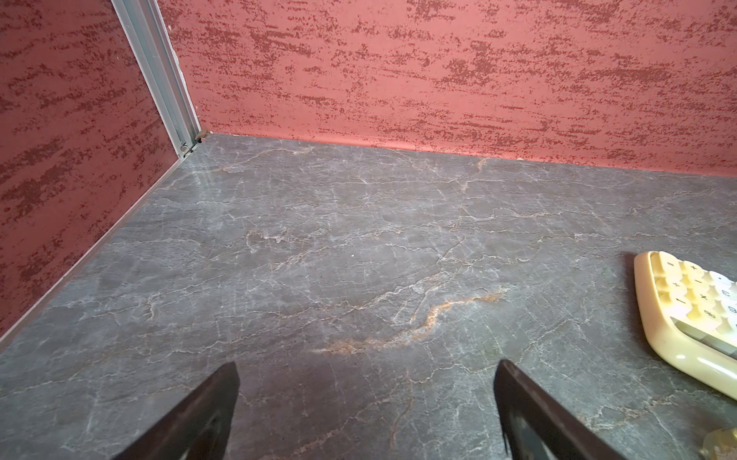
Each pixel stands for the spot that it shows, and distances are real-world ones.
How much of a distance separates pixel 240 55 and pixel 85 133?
0.663 feet

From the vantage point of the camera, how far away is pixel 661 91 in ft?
1.241

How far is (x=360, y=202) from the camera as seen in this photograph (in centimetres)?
31.6

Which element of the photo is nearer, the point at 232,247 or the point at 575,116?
the point at 232,247

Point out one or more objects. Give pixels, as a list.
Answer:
- cream calculator [686, 314]

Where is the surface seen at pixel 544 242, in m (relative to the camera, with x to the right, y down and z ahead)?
(0.202, 0.015, 0.294)

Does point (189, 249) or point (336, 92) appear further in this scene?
point (336, 92)

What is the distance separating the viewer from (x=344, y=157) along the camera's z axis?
38.8cm

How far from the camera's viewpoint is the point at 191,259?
239 mm

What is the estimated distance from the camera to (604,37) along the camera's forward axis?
33.7cm

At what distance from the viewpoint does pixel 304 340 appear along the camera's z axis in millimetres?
197

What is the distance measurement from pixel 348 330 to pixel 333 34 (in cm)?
35.0

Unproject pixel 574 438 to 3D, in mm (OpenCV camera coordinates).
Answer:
(50, 47, 62)

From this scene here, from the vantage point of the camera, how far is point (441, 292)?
0.775 feet

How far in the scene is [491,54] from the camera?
0.354 metres

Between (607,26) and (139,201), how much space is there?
0.601 m

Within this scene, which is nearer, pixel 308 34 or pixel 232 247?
pixel 232 247

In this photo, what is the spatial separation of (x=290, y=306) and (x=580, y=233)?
0.336m
